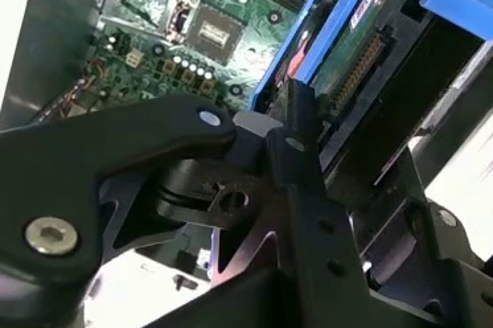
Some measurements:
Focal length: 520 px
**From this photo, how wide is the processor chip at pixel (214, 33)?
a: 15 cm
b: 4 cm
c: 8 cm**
b

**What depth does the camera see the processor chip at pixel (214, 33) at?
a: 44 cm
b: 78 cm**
a

